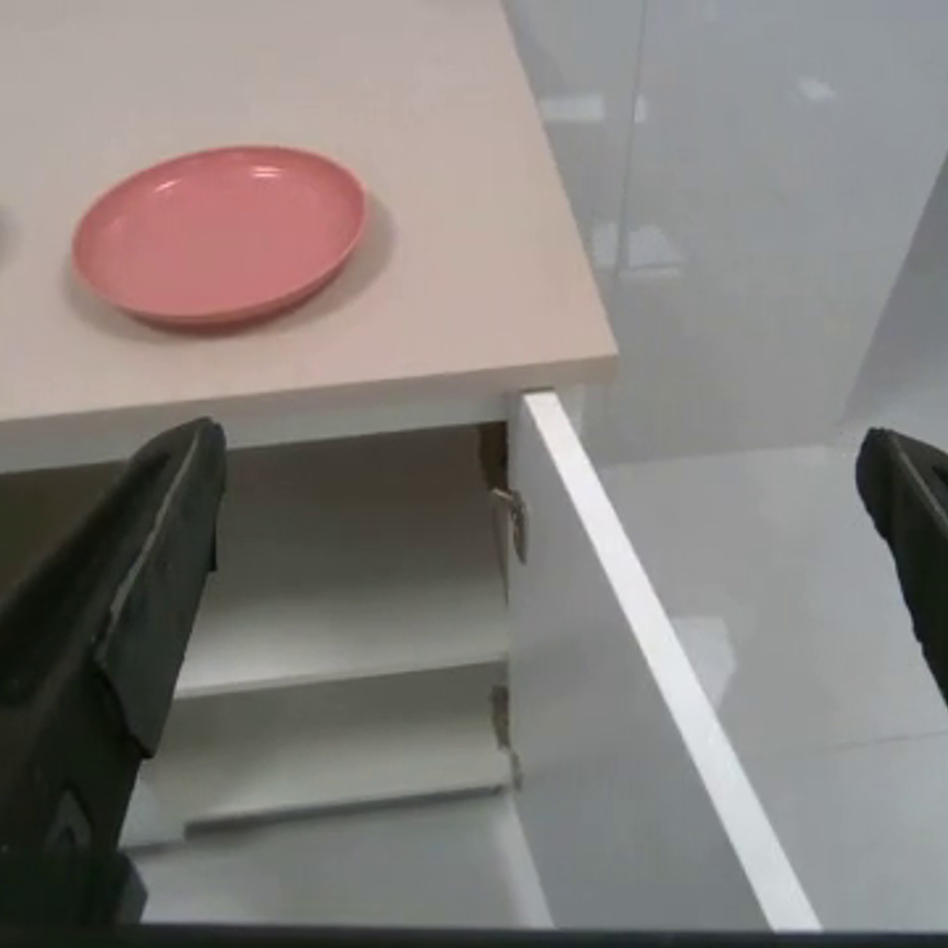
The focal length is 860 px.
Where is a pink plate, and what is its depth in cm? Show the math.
Location: (219, 235)
Opposite edges: (75, 237), (359, 237)
Span in the image = 359 − 75 = 284 px
Real span ≈ 16.8 cm
Distance = focal length × real span / span in the image = 860 × 16.8 / 284 = 50.9 cm
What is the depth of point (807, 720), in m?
1.16
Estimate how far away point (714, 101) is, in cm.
101.3
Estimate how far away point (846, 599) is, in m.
1.27
